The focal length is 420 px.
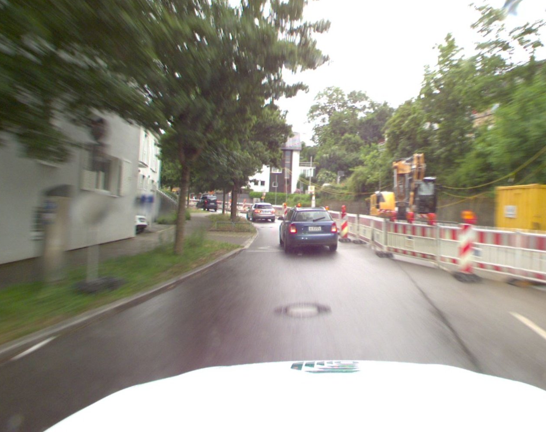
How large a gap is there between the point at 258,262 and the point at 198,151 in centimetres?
336

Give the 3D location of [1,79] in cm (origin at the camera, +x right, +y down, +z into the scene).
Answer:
(-287, -146, 481)

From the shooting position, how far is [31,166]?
10704mm

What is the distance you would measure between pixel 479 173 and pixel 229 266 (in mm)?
16650

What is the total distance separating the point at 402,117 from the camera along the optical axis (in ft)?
99.8

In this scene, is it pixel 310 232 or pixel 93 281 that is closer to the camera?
pixel 93 281

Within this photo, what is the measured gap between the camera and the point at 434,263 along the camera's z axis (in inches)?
407

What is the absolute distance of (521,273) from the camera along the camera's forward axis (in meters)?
7.91

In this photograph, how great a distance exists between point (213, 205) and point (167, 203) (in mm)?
21599

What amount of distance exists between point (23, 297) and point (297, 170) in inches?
2678

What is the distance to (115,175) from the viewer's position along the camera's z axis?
1452cm

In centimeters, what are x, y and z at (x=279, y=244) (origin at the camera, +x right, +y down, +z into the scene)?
(34, 106, 1603)

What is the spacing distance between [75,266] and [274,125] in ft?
50.1

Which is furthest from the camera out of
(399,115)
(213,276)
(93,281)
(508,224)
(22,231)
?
(399,115)

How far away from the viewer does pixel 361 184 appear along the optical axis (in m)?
39.3

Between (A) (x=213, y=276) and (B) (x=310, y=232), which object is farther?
(B) (x=310, y=232)

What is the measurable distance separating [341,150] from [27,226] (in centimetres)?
6964

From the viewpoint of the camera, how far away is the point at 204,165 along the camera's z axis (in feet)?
42.6

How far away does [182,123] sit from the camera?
408 inches

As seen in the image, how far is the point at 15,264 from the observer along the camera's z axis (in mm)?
10047

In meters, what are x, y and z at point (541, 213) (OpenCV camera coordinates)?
(8.36, -0.09, 12.13)

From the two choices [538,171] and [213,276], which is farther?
[538,171]

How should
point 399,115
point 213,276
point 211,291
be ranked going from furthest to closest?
point 399,115 → point 213,276 → point 211,291
